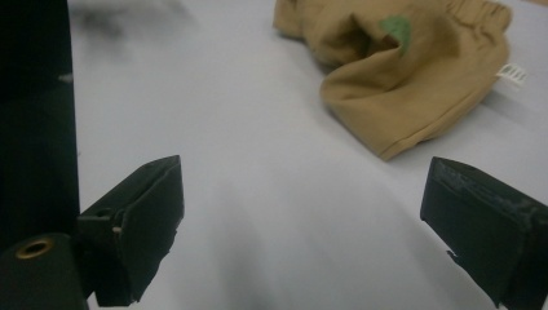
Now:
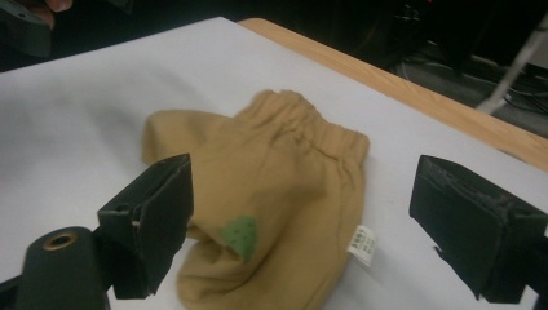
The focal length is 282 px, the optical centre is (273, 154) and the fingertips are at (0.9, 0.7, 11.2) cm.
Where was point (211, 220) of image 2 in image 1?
[372, 14]
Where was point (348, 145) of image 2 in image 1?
[488, 12]
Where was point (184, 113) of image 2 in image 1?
out of view
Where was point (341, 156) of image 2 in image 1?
[480, 23]
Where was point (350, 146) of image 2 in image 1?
[491, 14]
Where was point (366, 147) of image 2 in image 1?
[508, 18]
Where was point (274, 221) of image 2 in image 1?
[421, 42]
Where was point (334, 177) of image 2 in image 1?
[469, 42]
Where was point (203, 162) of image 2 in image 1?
out of view
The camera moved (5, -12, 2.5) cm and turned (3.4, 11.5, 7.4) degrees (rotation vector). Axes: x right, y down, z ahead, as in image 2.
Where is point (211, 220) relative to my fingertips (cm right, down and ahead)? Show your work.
Same point in image 1: (372, 14)
Lens distortion: small
Corrected for the turn = (372, 14) rotated by (-3.4, -11.5, -7.4) degrees = (294, 32)
Disparity in y = 32 - 220 = -188 px
Pixels from centre = 32 - 154 = -122 px
Depth = (focal length * move down - pixels from centre * move ahead) / disparity = (282 * (-12) - (-122) * 2.5) / (-188) = (-3384 - (-305)) / (-188) = -3079 / (-188) = 16.4 cm
Right of the camera = (x - centre x) * depth / focal length = (211 - 273) * 16.4 / 282 = -3.6 cm
Down from the camera = (y - centre y) * depth / focal length = (220 - 154) * 16.4 / 282 = 3.8 cm
From the fingertips = (right, down, depth) - fingertips = (-3.6, 3.8, 16.4) - (0.9, 0.7, 11.2) = (-4.5, 3.1, 5.2) cm
Is that point where the fingertips would close? no
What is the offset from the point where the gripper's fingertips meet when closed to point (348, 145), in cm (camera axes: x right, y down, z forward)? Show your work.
Same point in image 1: (488, 12)
Lens distortion: small
Corrected for the turn = (488, 12) rotated by (-3.4, -11.5, -7.4) degrees = (390, 27)
Disparity in y = 27 - 145 = -118 px
Pixels from centre = 27 - 154 = -127 px
Depth = (focal length * move down - pixels from centre * move ahead) / disparity = (282 * (-12) - (-127) * 2.5) / (-118) = (-3384 - (-317.5)) / (-118) = -3066.5 / (-118) = 26.0 cm
Right of the camera = (x - centre x) * depth / focal length = (348 - 273) * 26.0 / 282 = 6.9 cm
Down from the camera = (y - centre y) * depth / focal length = (145 - 154) * 26.0 / 282 = -0.8 cm
From the fingertips = (right, down, depth) - fingertips = (6.9, -0.8, 26.0) - (0.9, 0.7, 11.2) = (6.0, -1.5, 14.8) cm
Is that point where the fingertips would close? no
